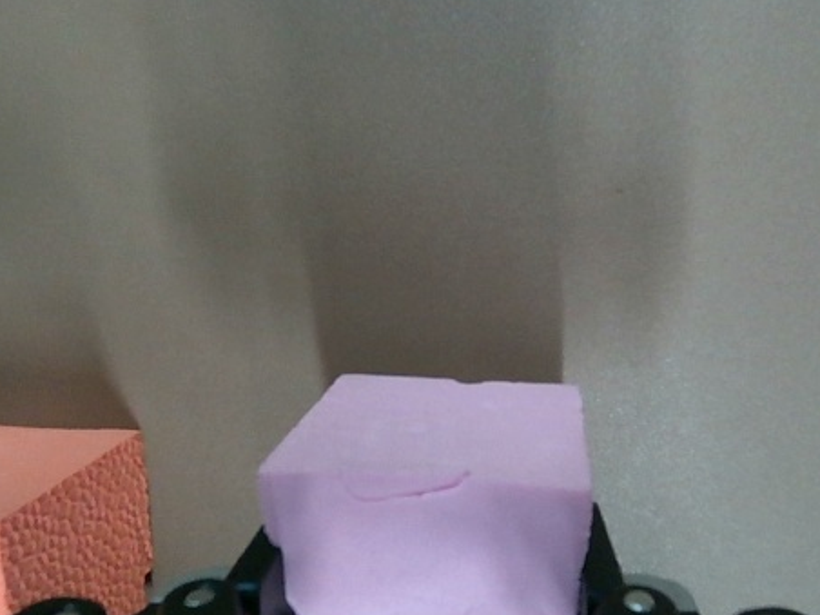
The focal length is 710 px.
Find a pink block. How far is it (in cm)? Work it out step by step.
Position in the image: (427, 503)
Edges: (282, 547), (585, 547)
Apparent size = 585 - 282 = 303 px
Real size ≈ 5.6 cm
Depth = focal length · real size / apparent size = 710 · 5.6 / 303 = 13.1 cm
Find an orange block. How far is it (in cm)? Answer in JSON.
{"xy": [15, 516], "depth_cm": 17.1}
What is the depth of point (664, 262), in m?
0.195
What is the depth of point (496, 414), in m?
0.157
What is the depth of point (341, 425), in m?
0.147
